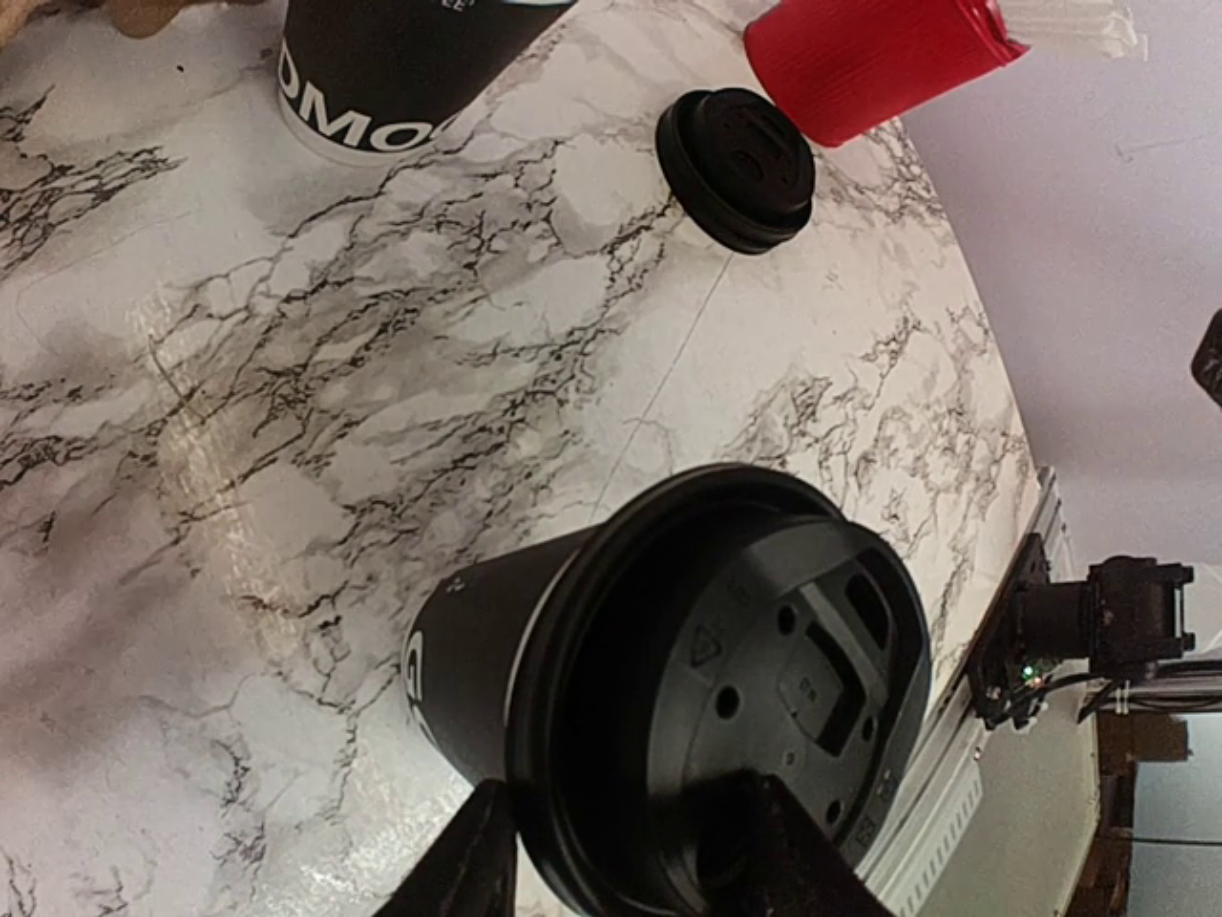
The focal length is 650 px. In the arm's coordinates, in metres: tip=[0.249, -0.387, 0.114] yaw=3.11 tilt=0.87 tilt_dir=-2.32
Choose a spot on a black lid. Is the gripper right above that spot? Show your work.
Black lid: pixel (736, 157)
Where the gripper would land: (628, 806)
Gap right in the image ≈ 0.128 m
Gap up in the image ≈ 0.226 m
Image right, in the arm's axes = (cos(yaw), sin(yaw)) = (cos(3.11), sin(3.11)) = (-1.000, 0.032)
Image up, in the arm's axes = (-sin(yaw), cos(yaw)) = (-0.032, -1.000)
Move = gap right × image right + gap up × image up = 0.128 × (-1.000, 0.032) + 0.226 × (-0.032, -1.000) = (-0.135, -0.222) m
Goal = tip + move = (0.249, -0.387) + (-0.135, -0.222) = (0.114, -0.609) m
Length of the move = √((-0.135)² + (-0.222)²) = 0.260 m
Lined up (within 0.02 m)? 0.260 ≥ 0.02, so no
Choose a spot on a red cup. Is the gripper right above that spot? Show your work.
Red cup: pixel (842, 65)
Where the gripper would land: (628, 806)
Gap right in the image ≈ 0.205 m
Gap up in the image ≈ 0.325 m
Image right, in the arm's axes = (cos(yaw), sin(yaw)) = (cos(3.11), sin(3.11)) = (-1.000, 0.032)
Image up, in the arm's axes = (-sin(yaw), cos(yaw)) = (-0.032, -1.000)
Move = gap right × image right + gap up × image up = 0.205 × (-1.000, 0.032) + 0.325 × (-0.032, -1.000) = (-0.215, -0.318) m
Goal = tip + move = (0.249, -0.387) + (-0.215, -0.318) = (0.034, -0.705) m
Length of the move = √((-0.215)² + (-0.318)²) = 0.384 m
Lined up (within 0.02 m)? 0.384 ≥ 0.02, so no
